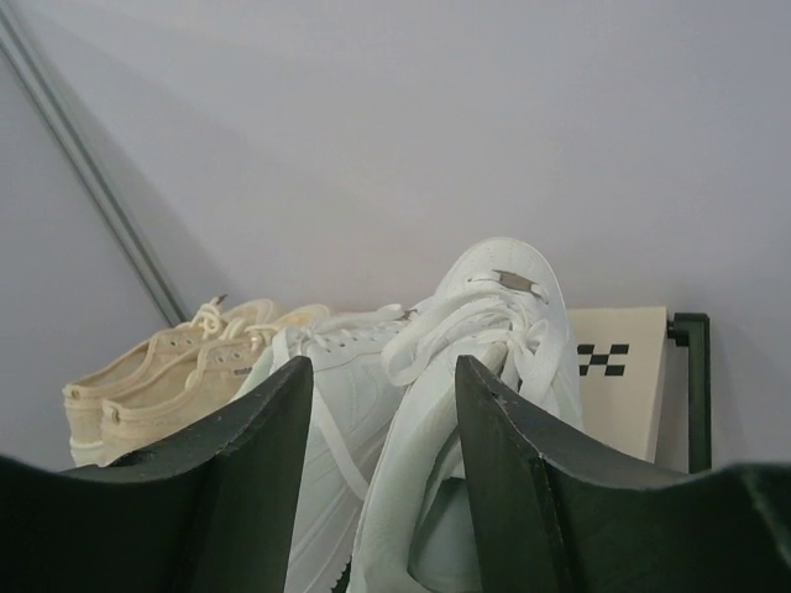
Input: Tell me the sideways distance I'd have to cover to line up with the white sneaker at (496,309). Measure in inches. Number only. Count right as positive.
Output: +2.0
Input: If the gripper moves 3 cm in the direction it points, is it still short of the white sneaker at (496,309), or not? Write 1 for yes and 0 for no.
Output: 1
